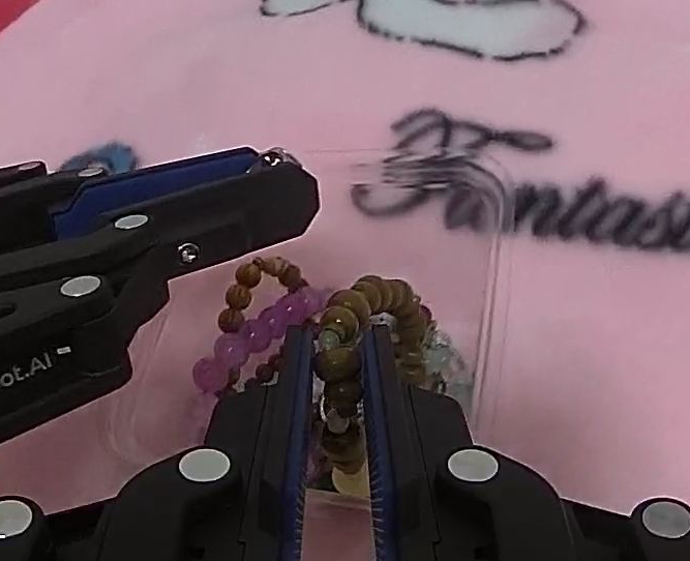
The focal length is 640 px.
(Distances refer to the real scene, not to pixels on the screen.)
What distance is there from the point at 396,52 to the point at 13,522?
0.260 meters

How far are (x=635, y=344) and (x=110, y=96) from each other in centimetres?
28.7

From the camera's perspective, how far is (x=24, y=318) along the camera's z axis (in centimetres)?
9.0

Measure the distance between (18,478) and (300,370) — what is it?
16.1 cm

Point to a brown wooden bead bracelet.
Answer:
(373, 308)

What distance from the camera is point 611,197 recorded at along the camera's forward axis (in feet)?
0.736

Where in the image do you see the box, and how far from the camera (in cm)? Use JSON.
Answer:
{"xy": [492, 283], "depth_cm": 22.2}

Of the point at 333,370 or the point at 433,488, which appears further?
the point at 333,370

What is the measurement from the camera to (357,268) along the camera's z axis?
0.240 m

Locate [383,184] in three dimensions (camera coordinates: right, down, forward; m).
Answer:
(0.015, -0.038, 0.255)

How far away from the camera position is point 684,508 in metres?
0.071

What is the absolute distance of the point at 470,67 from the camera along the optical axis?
27.1cm

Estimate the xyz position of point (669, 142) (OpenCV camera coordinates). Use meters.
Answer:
(0.132, -0.052, 0.230)

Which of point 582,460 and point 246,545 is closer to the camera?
point 246,545

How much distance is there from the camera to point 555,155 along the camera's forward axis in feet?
0.783

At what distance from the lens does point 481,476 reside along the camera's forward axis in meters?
0.080

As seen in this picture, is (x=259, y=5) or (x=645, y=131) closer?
(x=645, y=131)

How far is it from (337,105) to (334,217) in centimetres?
5.7

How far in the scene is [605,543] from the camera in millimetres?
73
